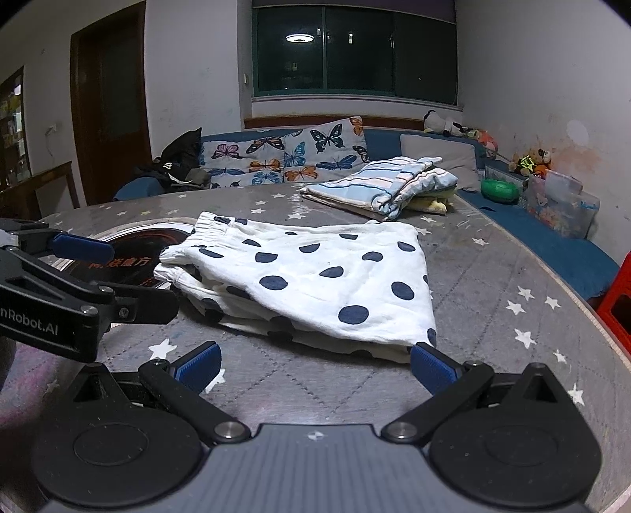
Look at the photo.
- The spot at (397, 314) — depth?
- The depth is 201 mm.
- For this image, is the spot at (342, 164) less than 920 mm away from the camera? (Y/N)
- N.
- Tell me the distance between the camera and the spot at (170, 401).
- I'd estimate 65 mm.
